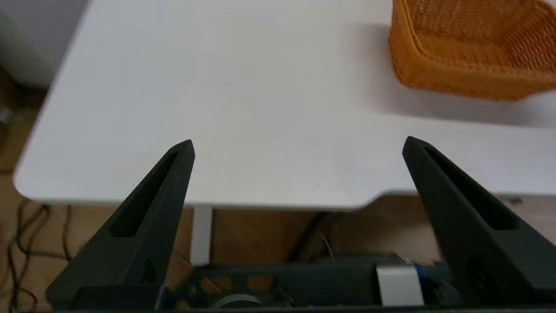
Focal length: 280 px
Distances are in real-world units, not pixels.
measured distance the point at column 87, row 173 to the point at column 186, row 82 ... 16.9 centimetres
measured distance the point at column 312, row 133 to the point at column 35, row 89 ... 120.1 centimetres
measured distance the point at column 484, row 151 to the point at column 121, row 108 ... 51.7 centimetres
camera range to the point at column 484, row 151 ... 41.9 centimetres
